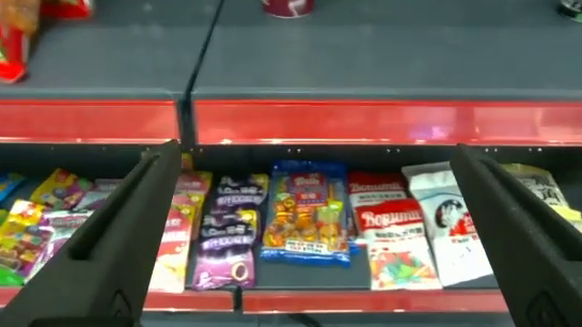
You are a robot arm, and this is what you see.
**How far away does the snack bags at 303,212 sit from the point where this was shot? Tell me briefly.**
The snack bags at 303,212 sit about 0.684 meters away.

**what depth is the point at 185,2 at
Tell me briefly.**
Its depth is about 0.467 meters.

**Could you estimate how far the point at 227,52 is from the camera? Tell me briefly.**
Somewhere near 0.370 meters.

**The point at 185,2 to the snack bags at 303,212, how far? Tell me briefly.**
roughly 0.412 meters

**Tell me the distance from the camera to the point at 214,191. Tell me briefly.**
Estimated at 0.745 meters.

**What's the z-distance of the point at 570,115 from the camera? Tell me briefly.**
0.311 meters or so.

